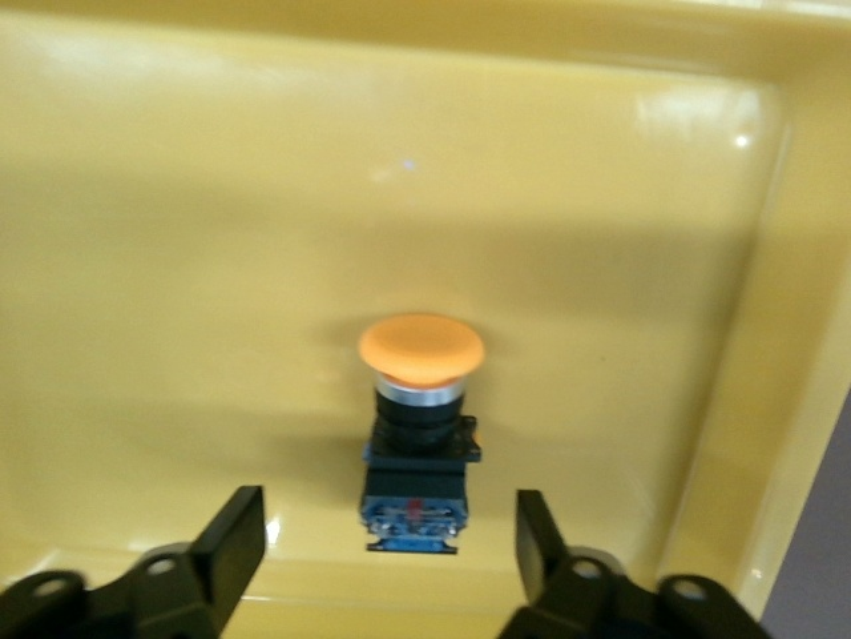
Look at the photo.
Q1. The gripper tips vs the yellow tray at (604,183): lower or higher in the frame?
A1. lower

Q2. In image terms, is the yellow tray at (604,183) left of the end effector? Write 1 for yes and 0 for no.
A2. 0

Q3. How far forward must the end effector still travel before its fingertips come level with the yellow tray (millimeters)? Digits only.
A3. 11

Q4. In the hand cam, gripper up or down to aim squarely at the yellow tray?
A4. up

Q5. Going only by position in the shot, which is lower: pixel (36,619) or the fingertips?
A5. pixel (36,619)

